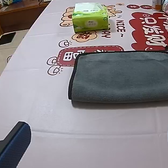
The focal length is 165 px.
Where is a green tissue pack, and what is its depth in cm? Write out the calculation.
Pixel: (90, 17)
Endpoints: (72, 18), (108, 15)
Apparent size = √((108 - 72)² + (18 - 15)²) = 36 px
Physical size ≈ 13.3 cm
Depth = focal length × physical size / apparent size = 165 × 13.3 / 36 = 61.0 cm
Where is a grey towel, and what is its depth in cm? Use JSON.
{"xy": [128, 76], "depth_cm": 42.7}
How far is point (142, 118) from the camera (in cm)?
35.4
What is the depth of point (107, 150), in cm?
31.0
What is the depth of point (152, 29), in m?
0.602
